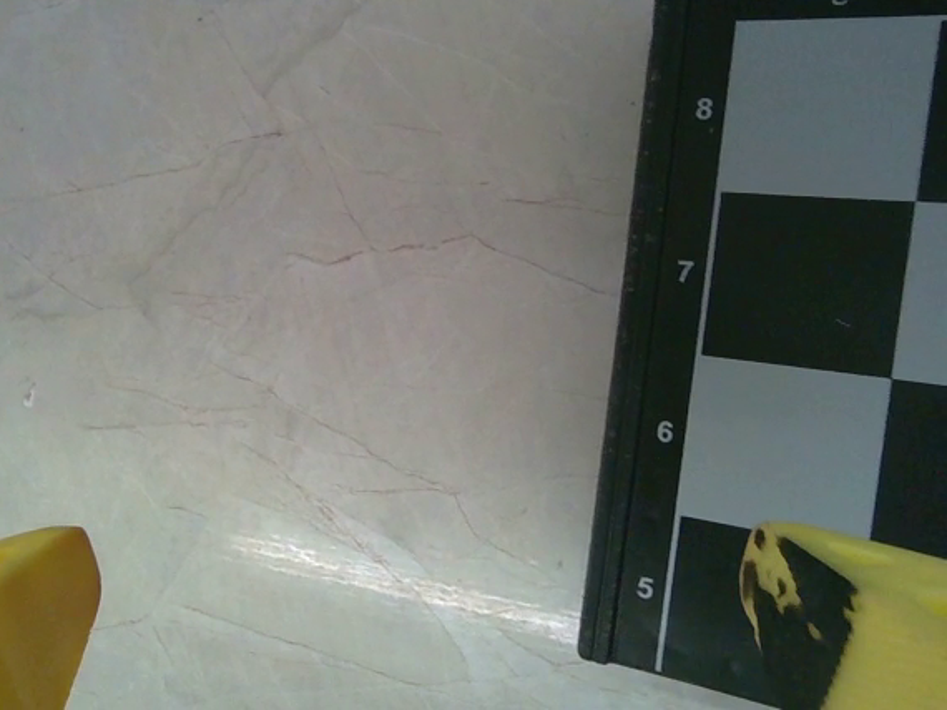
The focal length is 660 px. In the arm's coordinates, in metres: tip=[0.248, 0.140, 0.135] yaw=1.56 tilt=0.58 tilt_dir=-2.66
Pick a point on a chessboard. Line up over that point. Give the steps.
Chessboard: pixel (778, 386)
Where the gripper would land: (531, 436)
Gap right in the image ≈ 0.063 m
Gap up in the image ≈ 0.020 m
Image right, in the arm's axes = (cos(yaw), sin(yaw)) = (cos(1.56), sin(1.56)) = (0.011, 1.000)
Image up, in the arm's axes = (-sin(yaw), cos(yaw)) = (-1.000, 0.011)
Move = gap right · image right + gap up · image up = 0.063 · (0.011, 1.000) + 0.020 · (-1.000, 0.011) = (-0.019, 0.063) m
New position = tip + move = (0.248, 0.140) + (-0.019, 0.063) = (0.229, 0.203) m
Length of the move = √((-0.019)² + 0.063²) = 0.066 m
Already lined up (within 0.02 m)? 0.066 ≥ 0.02, so no
